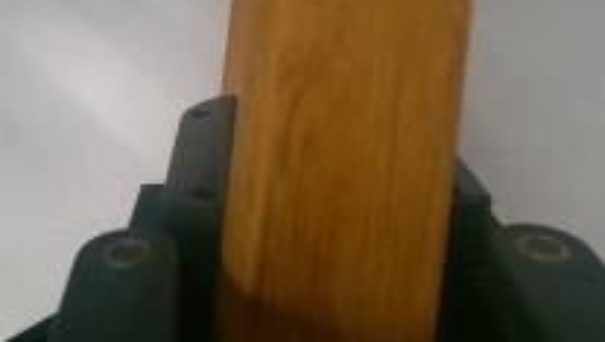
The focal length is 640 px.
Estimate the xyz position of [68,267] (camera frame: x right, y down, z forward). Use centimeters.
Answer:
(-7.5, 3.1, 20.2)

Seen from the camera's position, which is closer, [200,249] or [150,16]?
[200,249]

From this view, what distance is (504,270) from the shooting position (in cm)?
7.3

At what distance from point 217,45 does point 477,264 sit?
0.433 feet

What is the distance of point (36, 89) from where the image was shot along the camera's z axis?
205mm

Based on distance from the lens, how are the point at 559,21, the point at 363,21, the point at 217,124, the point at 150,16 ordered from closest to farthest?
1. the point at 363,21
2. the point at 217,124
3. the point at 559,21
4. the point at 150,16

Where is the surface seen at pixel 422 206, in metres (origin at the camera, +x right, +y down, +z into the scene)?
(0.012, 0.003, 0.068)

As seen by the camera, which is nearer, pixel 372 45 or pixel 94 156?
pixel 372 45

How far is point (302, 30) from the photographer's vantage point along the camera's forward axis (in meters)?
0.07

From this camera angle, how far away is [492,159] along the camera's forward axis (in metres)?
0.17

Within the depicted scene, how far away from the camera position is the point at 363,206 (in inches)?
2.65

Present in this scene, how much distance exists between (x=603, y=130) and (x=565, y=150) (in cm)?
1.0

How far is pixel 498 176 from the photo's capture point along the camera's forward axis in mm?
174

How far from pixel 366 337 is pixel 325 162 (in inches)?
0.73

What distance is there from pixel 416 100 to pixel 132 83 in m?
0.15

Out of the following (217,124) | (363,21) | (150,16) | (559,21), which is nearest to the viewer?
(363,21)

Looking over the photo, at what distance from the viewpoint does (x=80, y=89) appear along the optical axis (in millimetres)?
202

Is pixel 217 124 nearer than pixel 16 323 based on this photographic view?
Yes

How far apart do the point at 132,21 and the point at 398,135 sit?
0.15 m

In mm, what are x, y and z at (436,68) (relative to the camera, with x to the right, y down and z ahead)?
(14, -11, 66)

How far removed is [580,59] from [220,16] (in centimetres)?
10.1

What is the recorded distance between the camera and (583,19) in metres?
0.17

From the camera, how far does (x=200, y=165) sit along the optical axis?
3.54 inches
